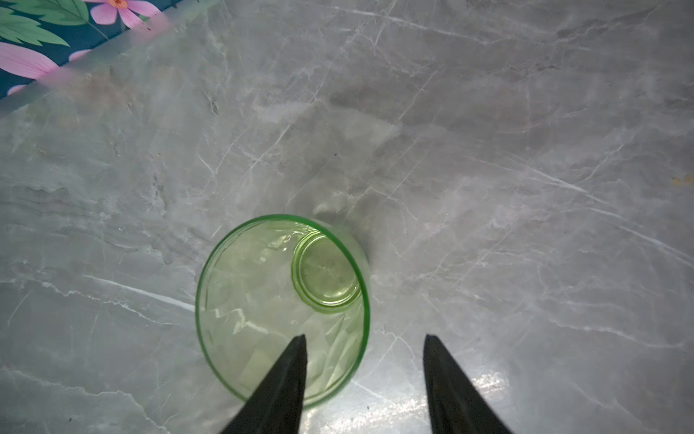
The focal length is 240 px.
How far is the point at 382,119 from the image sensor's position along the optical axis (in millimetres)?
197

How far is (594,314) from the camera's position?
17.4cm

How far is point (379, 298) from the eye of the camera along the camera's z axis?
0.637 feet

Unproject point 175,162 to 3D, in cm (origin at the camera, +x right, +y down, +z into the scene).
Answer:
(-17.1, -4.0, 22.1)

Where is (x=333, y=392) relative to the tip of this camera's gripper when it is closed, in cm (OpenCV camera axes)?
(-1.2, 2.5, 1.2)

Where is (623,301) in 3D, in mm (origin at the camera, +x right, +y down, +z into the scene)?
(185, 61, 172)

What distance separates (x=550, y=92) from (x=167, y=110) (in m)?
0.322

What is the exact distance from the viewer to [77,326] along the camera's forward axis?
0.755ft

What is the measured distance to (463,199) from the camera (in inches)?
7.38

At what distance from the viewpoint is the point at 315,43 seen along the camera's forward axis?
0.675 feet

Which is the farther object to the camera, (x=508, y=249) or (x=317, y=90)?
(x=317, y=90)

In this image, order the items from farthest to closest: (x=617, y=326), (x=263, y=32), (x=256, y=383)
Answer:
(x=263, y=32) → (x=617, y=326) → (x=256, y=383)

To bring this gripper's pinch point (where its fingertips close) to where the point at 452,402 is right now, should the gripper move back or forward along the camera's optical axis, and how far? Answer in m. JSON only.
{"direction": "back", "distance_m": 0.029}

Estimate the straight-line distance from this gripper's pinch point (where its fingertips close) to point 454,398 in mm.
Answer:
39

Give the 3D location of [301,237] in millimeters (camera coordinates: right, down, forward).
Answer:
(-50, 22, 201)

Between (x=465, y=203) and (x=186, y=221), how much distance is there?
240mm

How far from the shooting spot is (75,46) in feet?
0.820

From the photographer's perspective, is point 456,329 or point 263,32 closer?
point 456,329

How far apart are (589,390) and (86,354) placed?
0.424m

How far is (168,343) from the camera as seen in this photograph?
0.218 meters

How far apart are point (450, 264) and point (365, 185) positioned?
0.287 feet

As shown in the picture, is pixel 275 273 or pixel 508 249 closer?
pixel 508 249

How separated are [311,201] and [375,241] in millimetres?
61

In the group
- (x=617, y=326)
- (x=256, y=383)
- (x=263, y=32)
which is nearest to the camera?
(x=256, y=383)

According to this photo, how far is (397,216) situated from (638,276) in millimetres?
172

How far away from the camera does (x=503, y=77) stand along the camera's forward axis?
0.186m

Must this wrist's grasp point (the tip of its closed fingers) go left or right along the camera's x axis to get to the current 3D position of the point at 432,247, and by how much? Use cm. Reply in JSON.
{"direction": "right", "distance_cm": 5.5}
